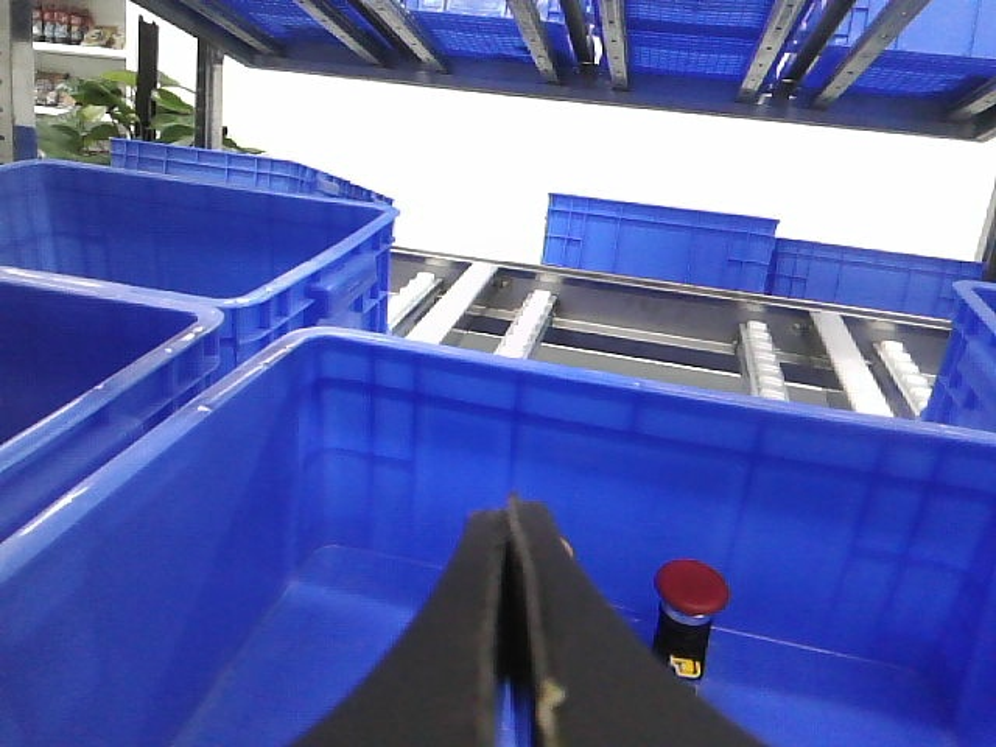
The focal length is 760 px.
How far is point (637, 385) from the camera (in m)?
0.439
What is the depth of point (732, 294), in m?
1.115
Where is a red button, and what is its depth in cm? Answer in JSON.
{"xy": [693, 587], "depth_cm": 41.2}
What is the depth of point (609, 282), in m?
1.123
